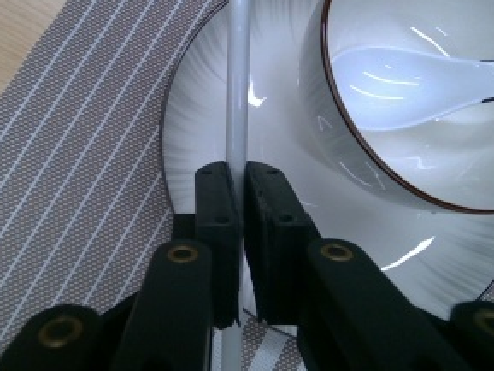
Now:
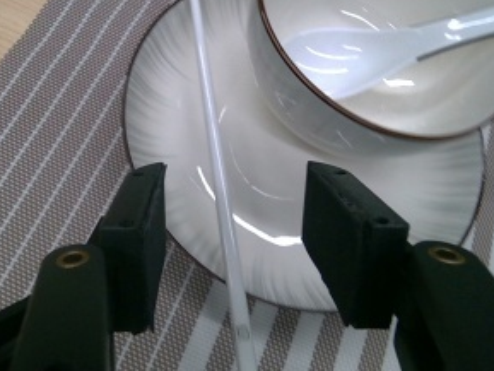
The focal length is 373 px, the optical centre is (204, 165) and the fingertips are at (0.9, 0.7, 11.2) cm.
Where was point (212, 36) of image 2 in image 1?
[259, 37]
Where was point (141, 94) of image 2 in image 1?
[178, 107]
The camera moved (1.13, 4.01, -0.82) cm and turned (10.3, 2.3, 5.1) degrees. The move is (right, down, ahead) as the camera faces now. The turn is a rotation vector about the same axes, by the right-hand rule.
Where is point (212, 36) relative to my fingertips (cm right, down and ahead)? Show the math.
Same point in image 1: (259, 37)
Lens distortion: small
Corrected for the turn = (259, 37) rotated by (-10.3, -2.3, -5.1) degrees = (234, 105)
Disparity in y = 105 - 36 = 69 px
Pixels from centre = 105 - 165 = -60 px
Depth = (focal length × move down - pixels from centre × move ahead) / disparity = (373 × 4.01 - (-60) × (-0.82)) / 69 = (1495.73 - 49.2) / 69 = 1446.53 / 69 = 21.0 cm
Right of the camera = (x - centre x) × depth / focal length = (212 - 204) × 21.0 / 373 = 0.5 cm
Down from the camera = (y - centre y) × depth / focal length = (36 - 165) × 21.0 / 373 = -7.3 cm
From the fingertips = (right, down, depth) - fingertips = (0.5, -7.3, 21.0) - (0.9, 0.7, 11.2) = (-0.4, -8.0, 9.8) cm
If I closed now, would that point be between the fingertips? no
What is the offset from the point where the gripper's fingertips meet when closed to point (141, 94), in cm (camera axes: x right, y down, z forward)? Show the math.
Same point in image 1: (178, 107)
Lens distortion: small
Corrected for the turn = (178, 107) rotated by (-10.3, -2.3, -5.1) degrees = (161, 178)
Disparity in y = 178 - 94 = 84 px
Pixels from centre = 178 - 165 = 13 px
Depth = (focal length × move down - pixels from centre × move ahead) / disparity = (373 × 4.01 - 13 × (-0.82)) / 84 = (1495.73 - (-10.66)) / 84 = 1506.39 / 84 = 17.9 cm
Right of the camera = (x - centre x) × depth / focal length = (141 - 204) × 17.9 / 373 = -3.0 cm
Down from the camera = (y - centre y) × depth / focal length = (94 - 165) × 17.9 / 373 = -3.4 cm
From the fingertips = (right, down, depth) - fingertips = (-3.0, -3.4, 17.9) - (0.9, 0.7, 11.2) = (-3.9, -4.1, 6.7) cm
If I closed now, would that point be between the fingertips? no
